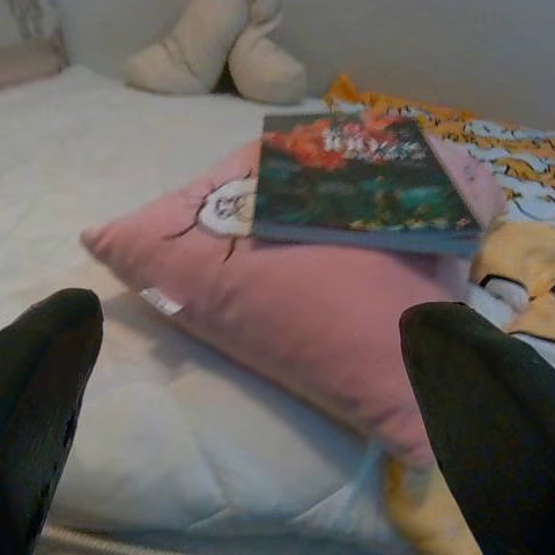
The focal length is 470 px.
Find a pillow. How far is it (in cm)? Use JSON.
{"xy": [303, 312], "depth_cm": 29.2}
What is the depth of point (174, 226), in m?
0.345
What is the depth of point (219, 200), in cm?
36.0
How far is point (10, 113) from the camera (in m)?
0.906
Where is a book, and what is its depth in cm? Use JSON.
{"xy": [360, 179], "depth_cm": 35.1}
